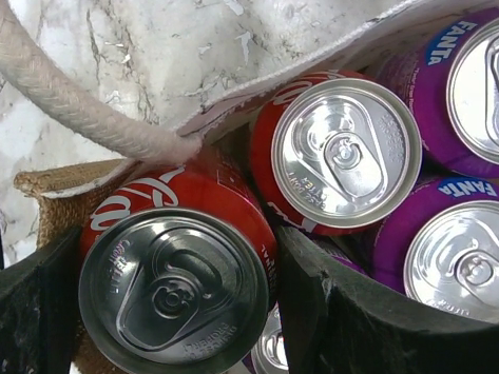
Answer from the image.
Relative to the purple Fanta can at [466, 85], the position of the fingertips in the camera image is lower.
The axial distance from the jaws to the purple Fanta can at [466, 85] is 4 cm.
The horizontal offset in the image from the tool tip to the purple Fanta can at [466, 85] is 10 cm right.
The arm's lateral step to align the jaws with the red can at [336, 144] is 6 cm right.
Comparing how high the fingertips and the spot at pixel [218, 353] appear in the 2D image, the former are higher.
